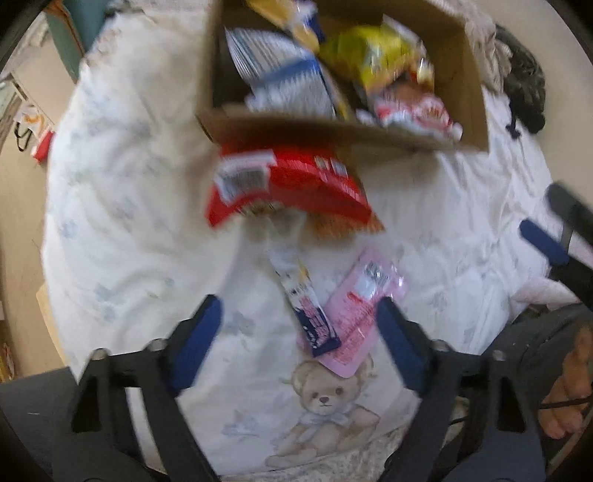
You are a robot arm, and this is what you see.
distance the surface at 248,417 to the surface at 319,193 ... 180 millimetres.
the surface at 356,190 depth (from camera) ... 138 millimetres.
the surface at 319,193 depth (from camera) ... 133 millimetres.
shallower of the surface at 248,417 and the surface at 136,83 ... The surface at 248,417.
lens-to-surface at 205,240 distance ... 168 millimetres.
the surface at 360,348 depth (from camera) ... 175 millimetres.
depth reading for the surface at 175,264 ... 158 millimetres.
